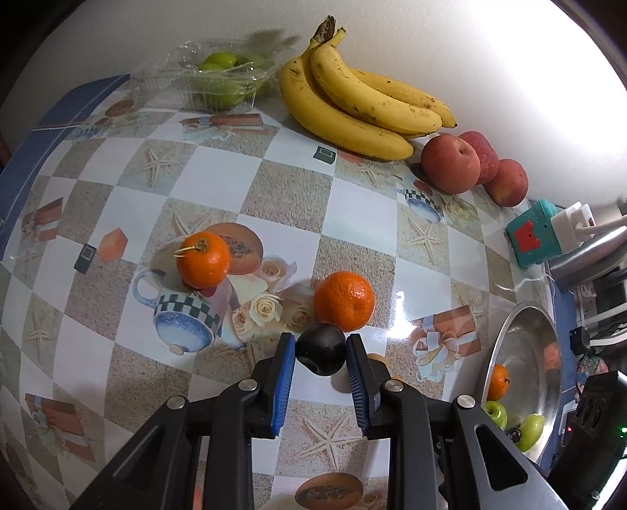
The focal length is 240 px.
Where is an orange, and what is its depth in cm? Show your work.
Position in the image: (345, 300)
Endpoints: (316, 288), (372, 312)
Apparent size = sqrt((372 - 316)^2 + (312 - 288)^2) = 61 px
Physical size: about 3.9 cm
Distance = focal length * physical size / apparent size = 240 * 3.9 / 61 = 15.3 cm
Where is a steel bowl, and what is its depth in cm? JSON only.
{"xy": [517, 347], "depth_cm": 21.5}
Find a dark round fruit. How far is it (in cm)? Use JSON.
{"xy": [321, 347], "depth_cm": 12.0}
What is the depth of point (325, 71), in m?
0.17
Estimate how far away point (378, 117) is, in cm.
19.6
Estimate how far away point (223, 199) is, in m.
0.18
